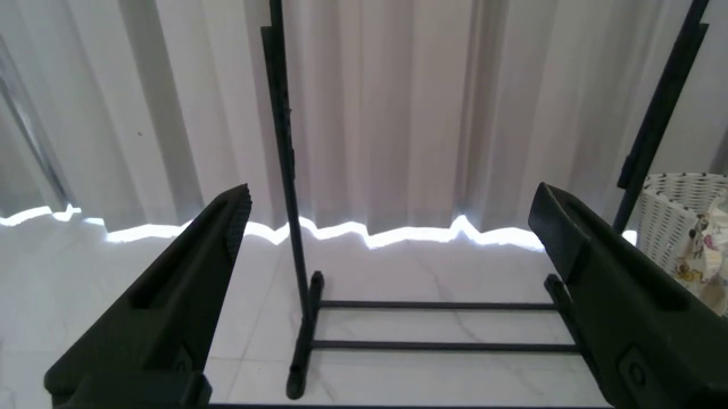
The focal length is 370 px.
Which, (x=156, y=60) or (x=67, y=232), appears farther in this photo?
(x=67, y=232)

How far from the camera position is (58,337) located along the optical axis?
942 mm

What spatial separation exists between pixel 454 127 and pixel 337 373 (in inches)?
30.10

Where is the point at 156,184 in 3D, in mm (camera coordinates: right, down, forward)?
(-671, -63, 1218)

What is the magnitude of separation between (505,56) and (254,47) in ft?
2.29

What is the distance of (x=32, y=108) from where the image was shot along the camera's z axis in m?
1.12

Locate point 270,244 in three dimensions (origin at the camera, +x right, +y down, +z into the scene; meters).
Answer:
(-0.311, 0.140, 1.278)

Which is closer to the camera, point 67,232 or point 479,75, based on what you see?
point 479,75

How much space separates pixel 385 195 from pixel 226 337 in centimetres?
64.2

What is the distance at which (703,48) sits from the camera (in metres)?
1.00

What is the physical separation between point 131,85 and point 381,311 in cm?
96.6

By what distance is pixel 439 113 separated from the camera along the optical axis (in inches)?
44.03

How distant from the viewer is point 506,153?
115.9cm

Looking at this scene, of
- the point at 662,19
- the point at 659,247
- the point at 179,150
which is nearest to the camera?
the point at 659,247

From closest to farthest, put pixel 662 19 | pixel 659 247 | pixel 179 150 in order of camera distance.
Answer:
pixel 659 247 → pixel 662 19 → pixel 179 150

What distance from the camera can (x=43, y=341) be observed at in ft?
3.06

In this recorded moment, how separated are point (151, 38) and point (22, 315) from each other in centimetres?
83.0

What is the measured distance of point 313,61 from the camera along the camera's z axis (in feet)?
3.56

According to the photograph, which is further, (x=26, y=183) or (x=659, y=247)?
(x=26, y=183)

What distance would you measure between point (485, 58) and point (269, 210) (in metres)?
0.83

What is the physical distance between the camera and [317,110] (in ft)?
3.80

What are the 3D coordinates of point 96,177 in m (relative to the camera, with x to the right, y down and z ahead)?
(-0.859, -0.084, 1.199)

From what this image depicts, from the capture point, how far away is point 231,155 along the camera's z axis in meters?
1.19
